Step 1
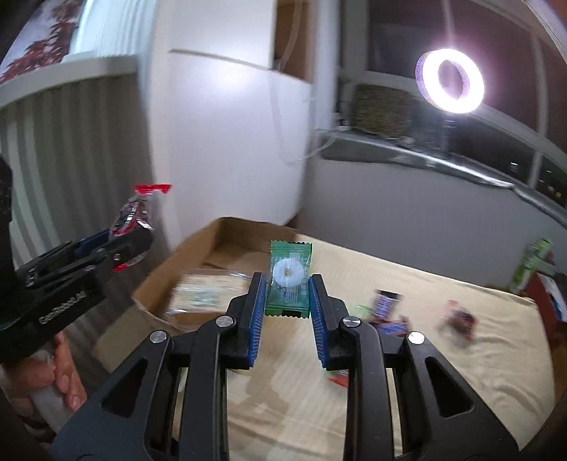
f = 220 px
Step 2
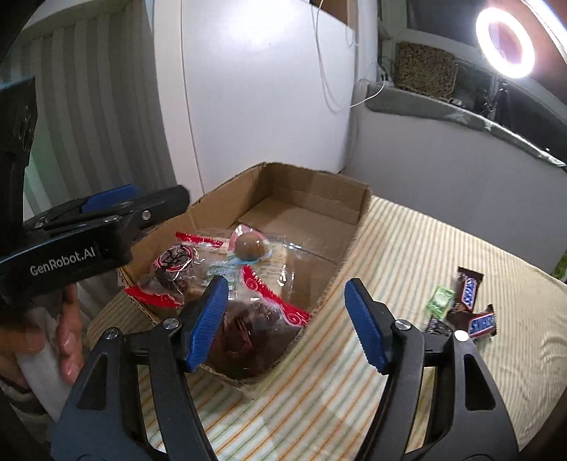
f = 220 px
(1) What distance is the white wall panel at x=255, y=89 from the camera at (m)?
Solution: 0.293 meters
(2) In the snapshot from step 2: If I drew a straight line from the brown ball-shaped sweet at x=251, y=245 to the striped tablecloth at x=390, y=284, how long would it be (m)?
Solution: 0.153 meters
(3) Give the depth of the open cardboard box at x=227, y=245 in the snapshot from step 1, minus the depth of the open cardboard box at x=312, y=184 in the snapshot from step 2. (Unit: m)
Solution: 0.134 meters
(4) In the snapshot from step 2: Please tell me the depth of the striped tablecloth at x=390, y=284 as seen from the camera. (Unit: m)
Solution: 0.211 meters
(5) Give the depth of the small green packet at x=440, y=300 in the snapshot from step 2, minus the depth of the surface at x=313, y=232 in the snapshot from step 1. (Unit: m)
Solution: -0.775 meters
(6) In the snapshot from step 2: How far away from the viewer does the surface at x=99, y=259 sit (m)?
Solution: 0.065 meters
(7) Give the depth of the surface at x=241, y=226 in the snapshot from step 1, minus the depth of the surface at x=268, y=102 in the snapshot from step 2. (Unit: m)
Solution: 0.093 meters
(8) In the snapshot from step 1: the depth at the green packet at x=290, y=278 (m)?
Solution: 0.115 meters
